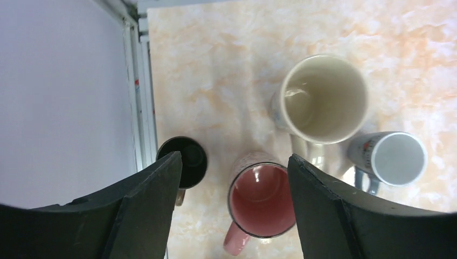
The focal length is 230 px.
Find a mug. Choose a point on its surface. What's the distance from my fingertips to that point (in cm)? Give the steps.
Where the fingertips would meet: at (232, 159), depth ≈ 14.9 cm
Mug: at (387, 154), depth ≈ 29.4 cm
Forward = object depth − fingertip depth = 29.4 − 14.9 = 14.5 cm
Right of the fingertips ≈ 19.8 cm
Down from the fingertips ≈ 1.2 cm
Distance = √(forward² + right² + down²) = √(14.5² + 19.8² + 1.2²) = 24.6 cm
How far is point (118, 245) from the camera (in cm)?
6.9
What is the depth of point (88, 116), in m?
0.29
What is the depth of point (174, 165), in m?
0.13
